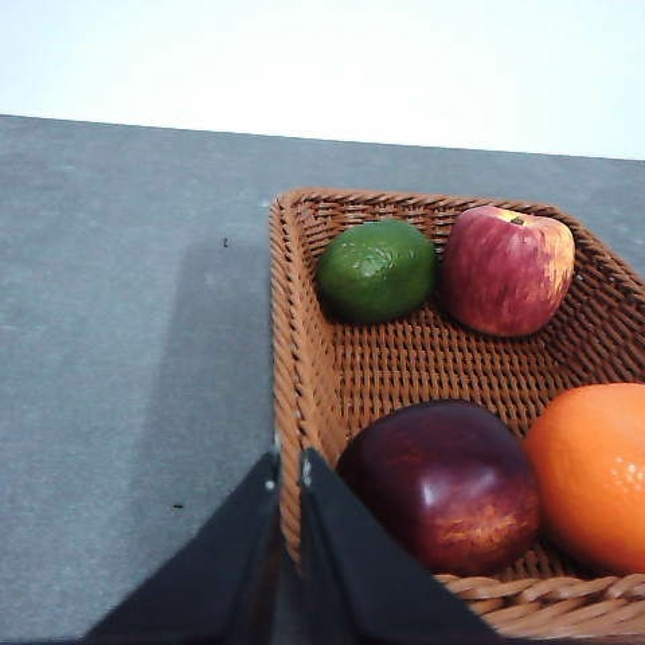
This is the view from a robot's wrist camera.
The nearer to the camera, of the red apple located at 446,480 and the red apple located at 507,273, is the red apple located at 446,480.
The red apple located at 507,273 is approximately 2.7 inches in width.
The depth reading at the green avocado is 13.1 inches.
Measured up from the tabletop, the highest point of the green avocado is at 2.7 inches.
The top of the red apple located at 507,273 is 3.2 inches above the tabletop.
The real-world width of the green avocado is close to 2.8 inches.
